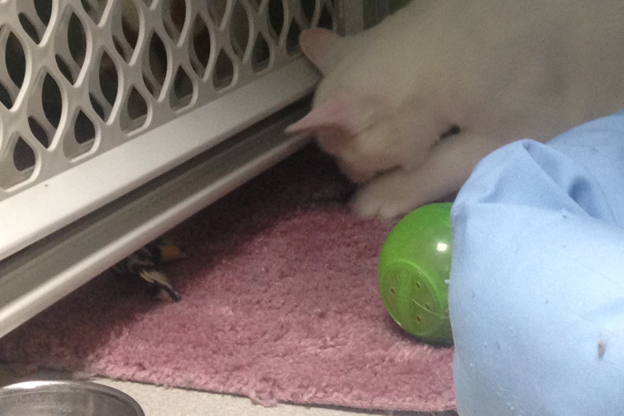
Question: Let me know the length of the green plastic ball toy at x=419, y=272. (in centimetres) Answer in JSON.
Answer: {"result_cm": 8.3}

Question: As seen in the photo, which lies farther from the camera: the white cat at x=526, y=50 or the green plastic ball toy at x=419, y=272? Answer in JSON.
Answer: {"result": "white cat"}

